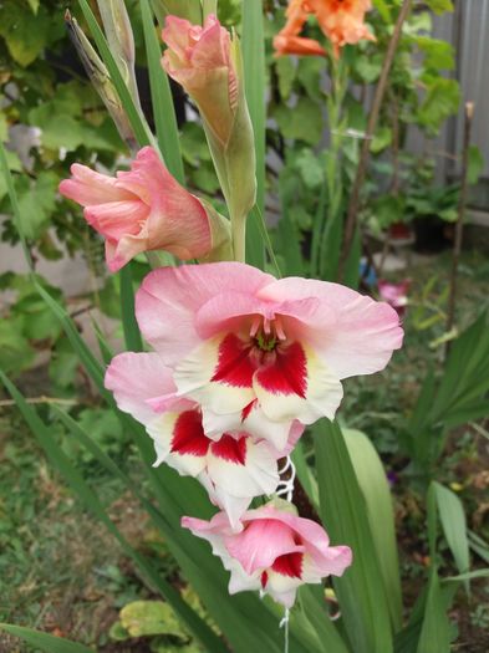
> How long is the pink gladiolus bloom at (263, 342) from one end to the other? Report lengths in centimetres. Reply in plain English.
10.8 cm.
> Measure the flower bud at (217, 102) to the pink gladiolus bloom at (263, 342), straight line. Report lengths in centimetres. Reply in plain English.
They're about 10.6 cm apart.
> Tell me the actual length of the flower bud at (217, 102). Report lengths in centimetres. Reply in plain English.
I'd say 8.4 cm.
